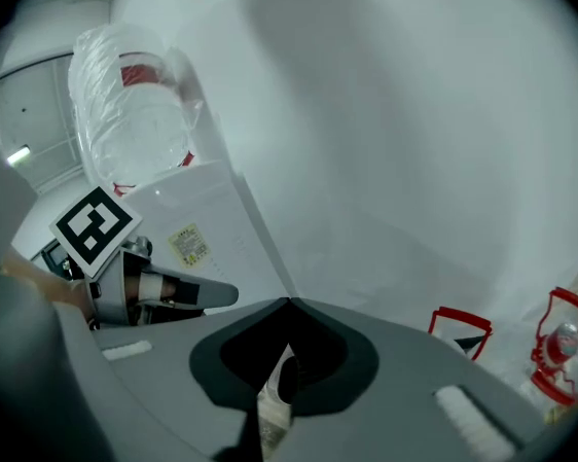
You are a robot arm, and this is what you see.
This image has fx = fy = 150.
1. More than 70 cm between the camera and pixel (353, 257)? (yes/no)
No.
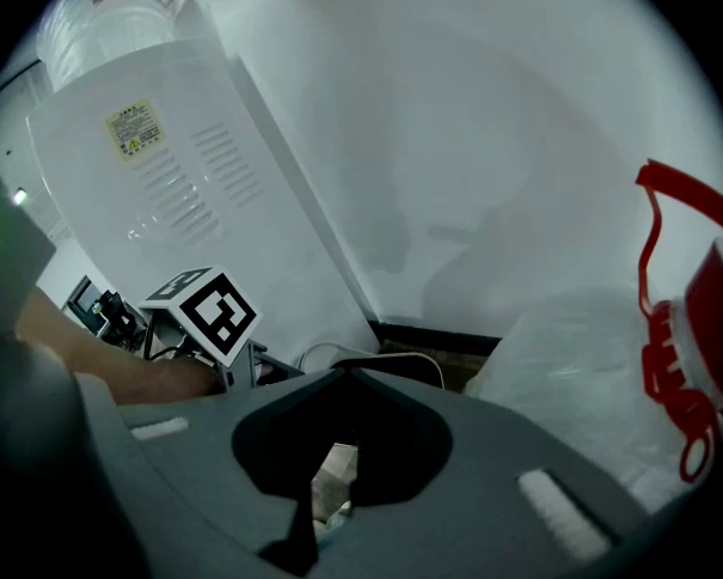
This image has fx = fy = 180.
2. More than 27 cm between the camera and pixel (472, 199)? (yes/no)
No.
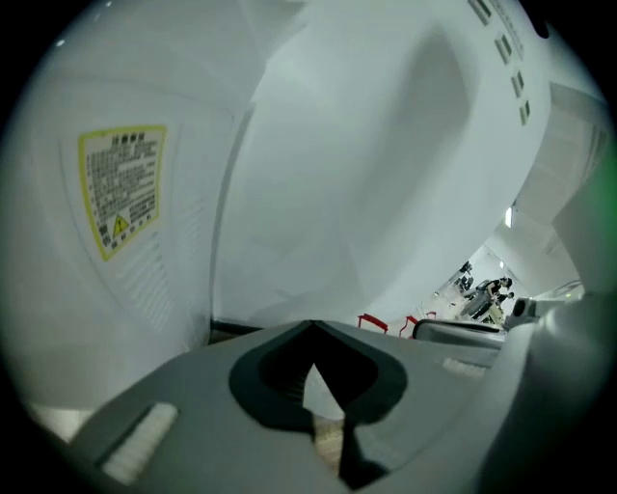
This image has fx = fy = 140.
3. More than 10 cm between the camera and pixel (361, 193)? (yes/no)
Yes.
